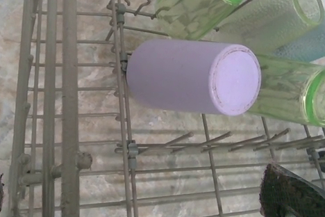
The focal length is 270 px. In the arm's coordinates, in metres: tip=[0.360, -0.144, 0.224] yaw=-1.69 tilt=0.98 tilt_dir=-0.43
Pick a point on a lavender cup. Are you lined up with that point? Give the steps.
Lavender cup: at (184, 76)
Going straight down, the gripper lands at: (44, 203)
Offset right in the picture ≈ 0.089 m
Offset up in the picture ≈ 0.098 m
Picture right, in the arm's axes = (cos(yaw), sin(yaw)) = (cos(-1.69), sin(-1.69)) = (-0.119, -0.993)
Picture up, in the arm's axes = (-sin(yaw), cos(yaw)) = (0.993, -0.119)
Move = offset right × picture right + offset up × picture up = 0.089 × (-0.119, -0.993) + 0.098 × (0.993, -0.119) = (0.087, -0.100) m
New position = tip + move = (0.360, -0.144) + (0.087, -0.100) = (0.447, -0.244) m
Length of the move = √(0.087² + (-0.100)²) = 0.133 m
Lined up (within 0.02 m)? 0.133 ≥ 0.02, so no
